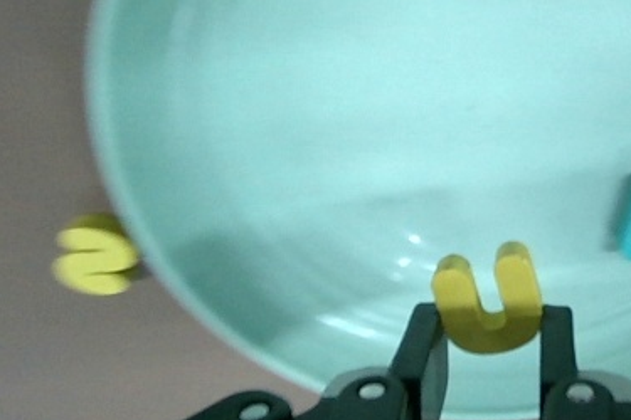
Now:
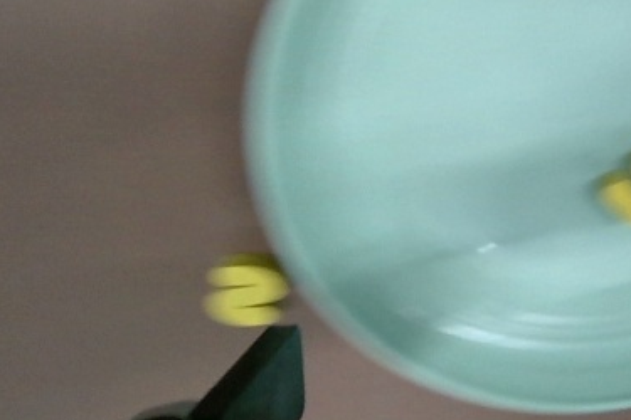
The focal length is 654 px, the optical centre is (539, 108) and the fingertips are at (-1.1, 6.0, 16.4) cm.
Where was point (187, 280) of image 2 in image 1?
[39, 240]
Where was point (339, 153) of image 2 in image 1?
[201, 118]
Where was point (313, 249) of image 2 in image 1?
[150, 212]
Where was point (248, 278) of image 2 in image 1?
[98, 242]
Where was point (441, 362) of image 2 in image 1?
[286, 344]
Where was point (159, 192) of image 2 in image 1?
[7, 141]
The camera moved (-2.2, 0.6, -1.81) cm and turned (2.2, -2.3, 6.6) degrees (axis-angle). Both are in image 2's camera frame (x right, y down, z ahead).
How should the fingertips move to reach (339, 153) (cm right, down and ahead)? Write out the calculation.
Match in image 1: (201, 118)
Lens distortion: small
Corrected for the turn = (201, 118) rotated by (-2.2, 2.3, -6.6) degrees = (238, 179)
Disparity in x = 238 - 339 = -101 px
Pixels from centre = 238 - 539 = -301 px
Depth = (focal length * move right - pixels from centre * move ahead) / disparity = (654 * (-2.2) - (-301) * (-1.81)) / (-101) = (-1438.8 - 544.81) / (-101) = -1983.61 / (-101) = 19.6 cm
Right of the camera = (x - centre x) * depth / focal length = (339 - 539) * 19.6 / 654 = -6.0 cm
Down from the camera = (y - centre y) * depth / focal length = (153 - 108) * 19.6 / 654 = 1.3 cm
From the fingertips = (right, down, depth) - fingertips = (-6.0, 1.3, 19.6) - (-1.1, 6.0, 16.4) = (-4.9, -4.7, 3.2) cm
If I closed now, would that point be between the fingertips? no
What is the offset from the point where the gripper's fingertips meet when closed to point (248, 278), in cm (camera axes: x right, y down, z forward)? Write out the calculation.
Match in image 1: (98, 242)
Lens distortion: small
Corrected for the turn = (98, 242) rotated by (-2.2, 2.3, -6.6) degrees = (150, 312)
Disparity in x = 150 - 248 = -98 px
Pixels from centre = 150 - 539 = -389 px
Depth = (focal length * move right - pixels from centre * move ahead) / disparity = (654 * (-2.2) - (-389) * (-1.81)) / (-98) = (-1438.8 - 704.09) / (-98) = -2142.89 / (-98) = 21.9 cm
Right of the camera = (x - centre x) * depth / focal length = (248 - 539) * 21.9 / 654 = -9.7 cm
Down from the camera = (y - centre y) * depth / focal length = (278 - 108) * 21.9 / 654 = 5.7 cm
From the fingertips = (right, down, depth) - fingertips = (-9.7, 5.7, 21.9) - (-1.1, 6.0, 16.4) = (-8.6, -0.3, 5.5) cm
If I closed now, would that point be between the fingertips? no
